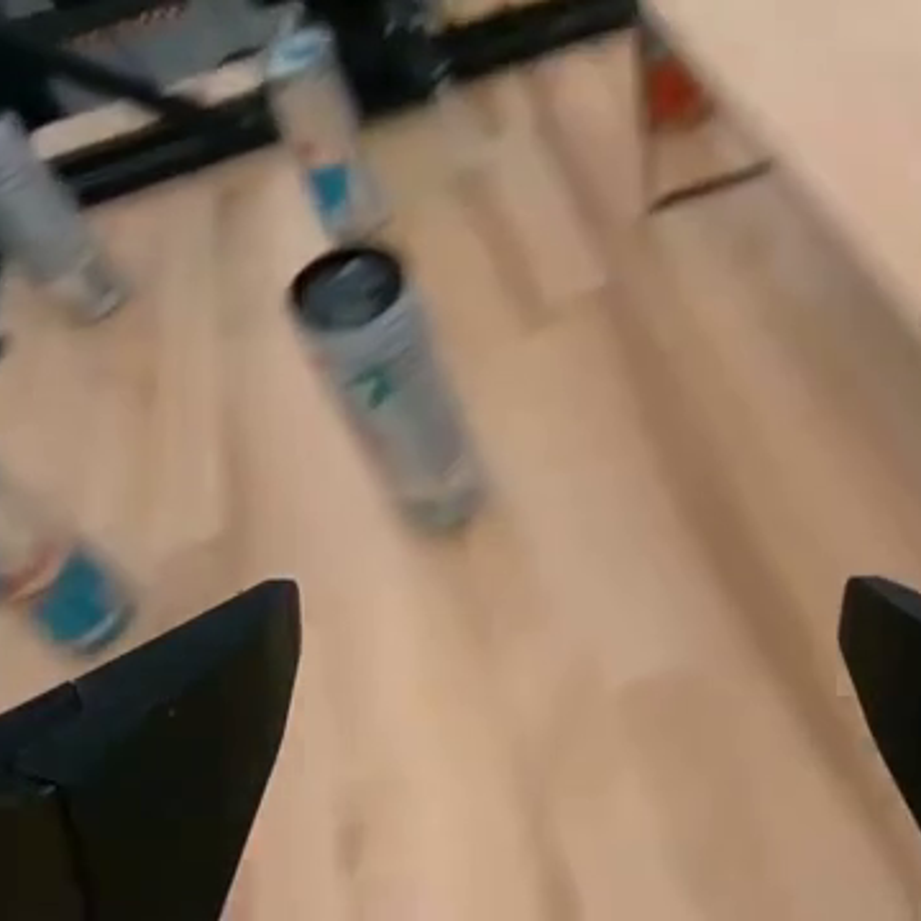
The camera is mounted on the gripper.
Question: I'm about to grab the silver can at (359, 310). How wide is it in inches?
Answer: 1.8

